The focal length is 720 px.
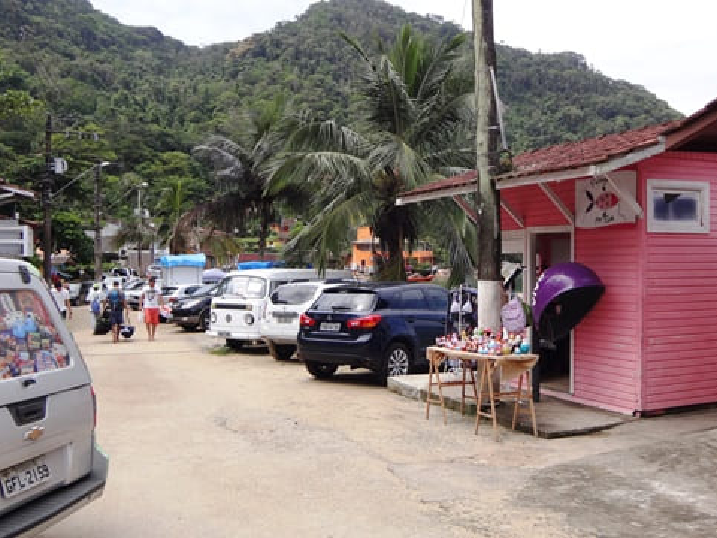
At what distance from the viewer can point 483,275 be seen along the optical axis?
29.5 feet

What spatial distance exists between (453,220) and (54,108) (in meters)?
50.5

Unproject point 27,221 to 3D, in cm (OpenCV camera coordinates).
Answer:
(-1628, -232, 3608)

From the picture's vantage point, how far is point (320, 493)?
592cm

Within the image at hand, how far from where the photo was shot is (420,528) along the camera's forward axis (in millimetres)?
5094

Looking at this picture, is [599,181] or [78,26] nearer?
[599,181]

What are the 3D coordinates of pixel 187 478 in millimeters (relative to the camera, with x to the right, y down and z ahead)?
(-1501, 1847, 6373)

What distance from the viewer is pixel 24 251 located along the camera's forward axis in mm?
30680

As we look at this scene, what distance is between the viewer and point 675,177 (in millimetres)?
8389

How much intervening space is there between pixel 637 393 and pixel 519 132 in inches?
869

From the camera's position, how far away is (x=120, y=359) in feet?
51.2

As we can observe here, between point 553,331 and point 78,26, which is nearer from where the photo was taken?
point 553,331

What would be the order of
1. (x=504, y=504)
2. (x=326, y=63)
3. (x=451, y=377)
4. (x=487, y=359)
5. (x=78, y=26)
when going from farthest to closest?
(x=78, y=26), (x=326, y=63), (x=451, y=377), (x=487, y=359), (x=504, y=504)

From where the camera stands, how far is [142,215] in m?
47.0

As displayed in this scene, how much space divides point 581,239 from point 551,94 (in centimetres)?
3317

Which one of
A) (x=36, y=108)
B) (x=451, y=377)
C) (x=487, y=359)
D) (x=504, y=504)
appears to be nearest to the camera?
(x=504, y=504)

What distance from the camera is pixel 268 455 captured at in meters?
7.21

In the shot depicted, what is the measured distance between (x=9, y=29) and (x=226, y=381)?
217ft

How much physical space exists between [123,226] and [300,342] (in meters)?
41.4

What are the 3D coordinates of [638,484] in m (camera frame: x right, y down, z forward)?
(2.37, 1.83, 5.94)

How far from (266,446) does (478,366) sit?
108 inches

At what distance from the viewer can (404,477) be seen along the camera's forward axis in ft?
21.0
